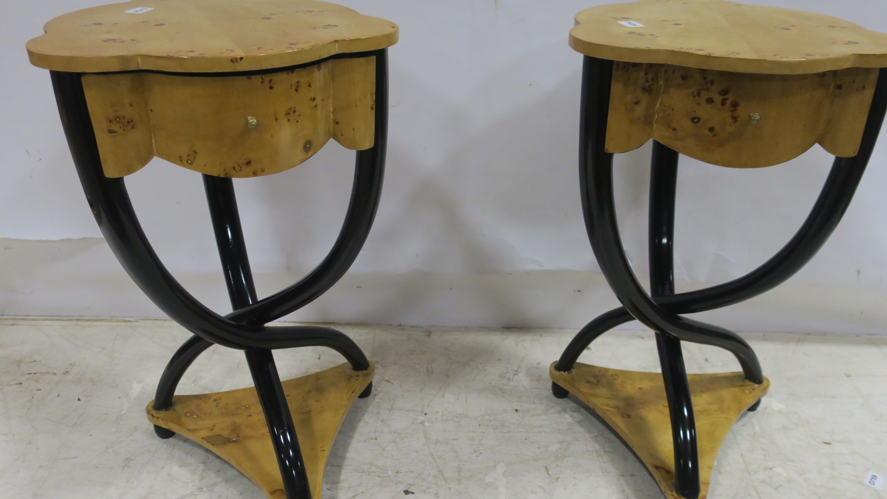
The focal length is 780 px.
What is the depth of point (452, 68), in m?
1.30
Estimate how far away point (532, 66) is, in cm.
130.2
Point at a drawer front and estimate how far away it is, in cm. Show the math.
Location: (232, 116)
Opposite edges: (94, 126), (373, 107)
Size in pixels = sqrt((373 - 94)^2 + (126 - 107)^2) = 280 px
True size: about 30.5 cm
Distance = focal length * true size / size in pixels = 780 * 30.5 / 280 = 85.0 cm
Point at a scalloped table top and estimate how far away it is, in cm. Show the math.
Location: (204, 34)
Opposite edges: (28, 43), (395, 28)
Size in pixels = sqrt((395 - 28)^2 + (43 - 28)^2) = 367 px
True size: about 41.4 cm
Distance = focal length * true size / size in pixels = 780 * 41.4 / 367 = 88.0 cm
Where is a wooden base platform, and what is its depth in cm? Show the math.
Location: (253, 437)
Opposite edges: (149, 419), (344, 417)
Size in pixels = sqrt((344 - 149)^2 + (419 - 417)^2) = 195 px
True size: about 29.5 cm
Distance = focal length * true size / size in pixels = 780 * 29.5 / 195 = 118.0 cm
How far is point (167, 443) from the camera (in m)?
1.20
